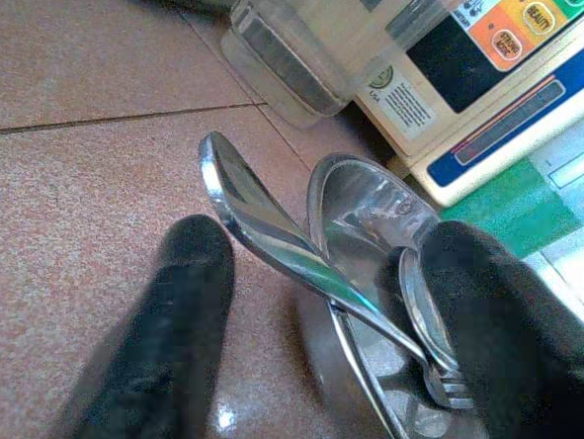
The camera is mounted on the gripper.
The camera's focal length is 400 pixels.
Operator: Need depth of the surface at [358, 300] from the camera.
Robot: It's about 8.9 centimetres away.
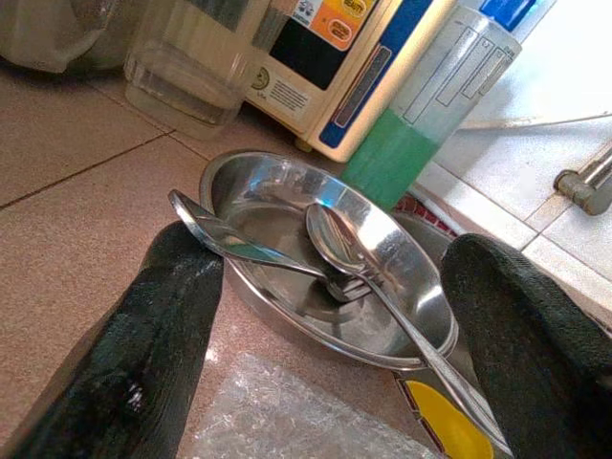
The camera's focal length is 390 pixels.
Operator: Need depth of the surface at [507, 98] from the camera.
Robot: It's about 46.0 centimetres away.
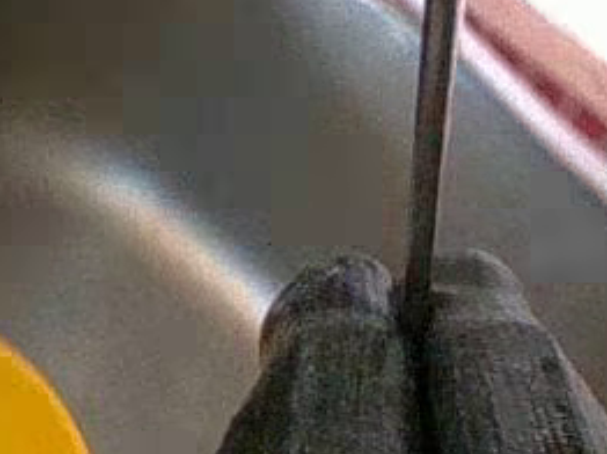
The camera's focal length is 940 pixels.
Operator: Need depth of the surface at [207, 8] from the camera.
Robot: It's about 34.2 centimetres away.
